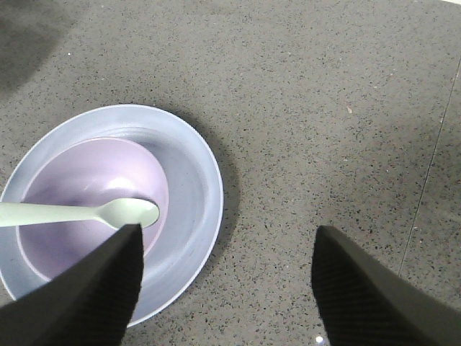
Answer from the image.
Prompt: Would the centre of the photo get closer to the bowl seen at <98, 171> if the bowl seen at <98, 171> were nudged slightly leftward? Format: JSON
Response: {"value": "no"}

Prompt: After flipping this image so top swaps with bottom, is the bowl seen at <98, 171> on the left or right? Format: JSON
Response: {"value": "left"}

